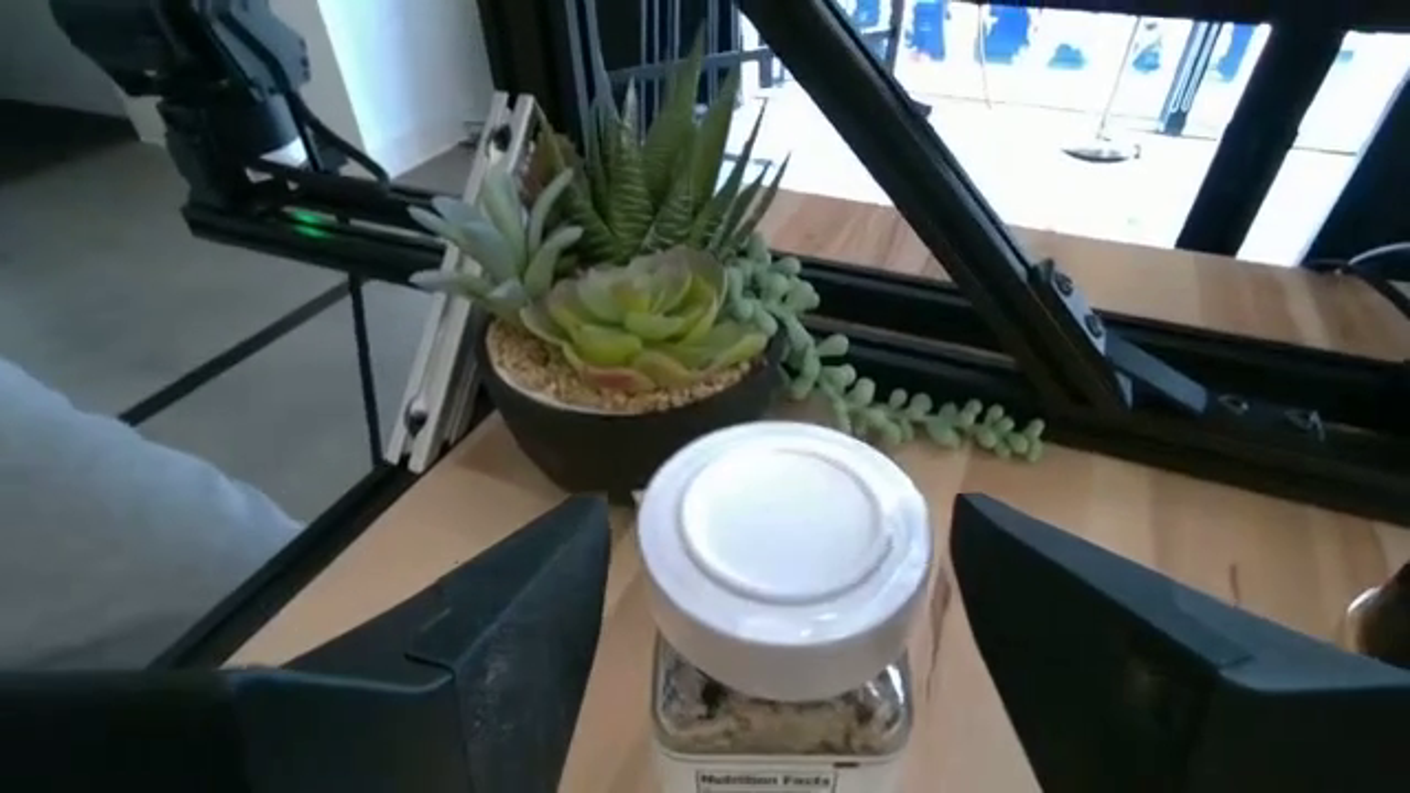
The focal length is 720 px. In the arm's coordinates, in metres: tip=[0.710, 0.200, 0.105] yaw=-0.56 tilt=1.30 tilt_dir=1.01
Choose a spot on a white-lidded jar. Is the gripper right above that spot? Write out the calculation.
White-lidded jar: pixel (776, 529)
Going straight down, the gripper lands at: (785, 521)
Error right in the picture ≈ -0.001 m
Error up in the picture ≈ -0.003 m
Picture right, in the arm's axes = (cos(yaw), sin(yaw)) = (cos(-0.56), sin(-0.56)) = (0.847, -0.531)
Picture up, in the arm's axes = (-sin(yaw), cos(yaw)) = (0.531, 0.847)
Move = error right · picture right + error up · picture up = -0.001 · (0.847, -0.531) + (-0.003) · (0.531, 0.847) = (-0.002, -0.002) m
Target = tip + move = (0.710, 0.200) + (-0.002, -0.002) = (0.708, 0.198) m
Distance to move = √((-0.002)² + (-0.002)²) = 0.003 m
Lined up (within 0.02 m)? 0.003 < 0.02, so yes
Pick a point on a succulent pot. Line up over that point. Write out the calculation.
Succulent pot: pixel (628, 351)
Going straight down, the gripper lands at: (785, 521)
Error right in the picture ≈ -0.035 m
Error up in the picture ≈ 0.092 m
Picture right, in the arm's axes = (cos(yaw), sin(yaw)) = (cos(-0.56), sin(-0.56)) = (0.847, -0.531)
Picture up, in the arm's axes = (-sin(yaw), cos(yaw)) = (0.531, 0.847)
Move = error right · picture right + error up · picture up = -0.035 · (0.847, -0.531) + 0.092 · (0.531, 0.847) = (0.019, 0.097) m
Target = tip + move = (0.710, 0.200) + (0.019, 0.097) = (0.729, 0.297) m
Distance to move = √(0.019² + 0.097²) = 0.099 m
Lined up before the move (within 0.02 m)? 0.099 ≥ 0.02, so no
